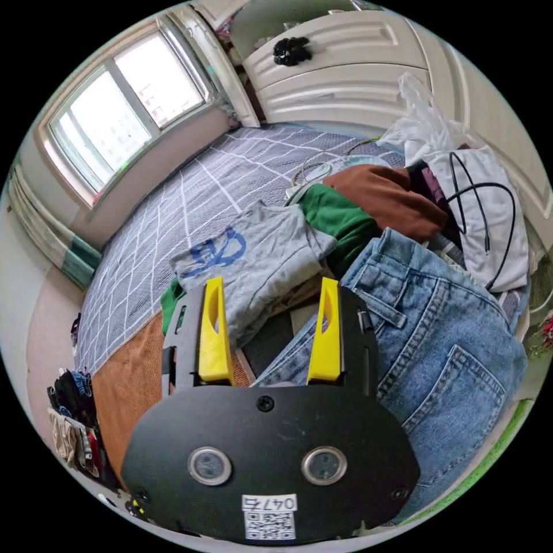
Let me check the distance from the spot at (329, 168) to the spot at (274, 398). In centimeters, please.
61.4

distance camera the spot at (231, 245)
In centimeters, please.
35.1

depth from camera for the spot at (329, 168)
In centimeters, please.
45.8

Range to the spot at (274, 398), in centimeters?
4.6

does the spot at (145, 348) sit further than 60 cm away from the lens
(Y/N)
N.

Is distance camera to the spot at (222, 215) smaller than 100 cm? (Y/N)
Y.

